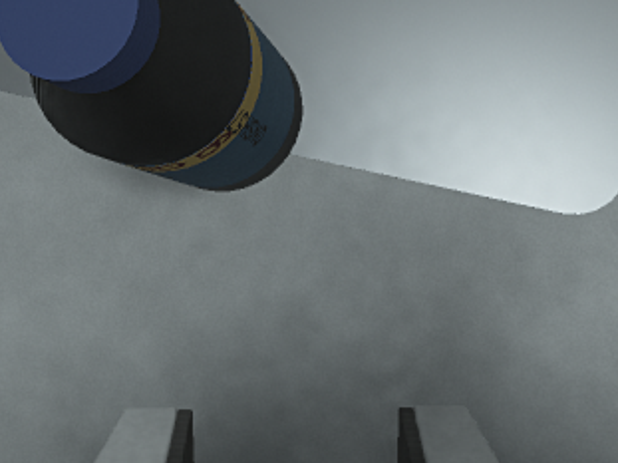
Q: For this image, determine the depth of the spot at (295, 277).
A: 28 centimetres
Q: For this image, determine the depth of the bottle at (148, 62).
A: 19 centimetres
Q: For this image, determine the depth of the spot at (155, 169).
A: 23 centimetres
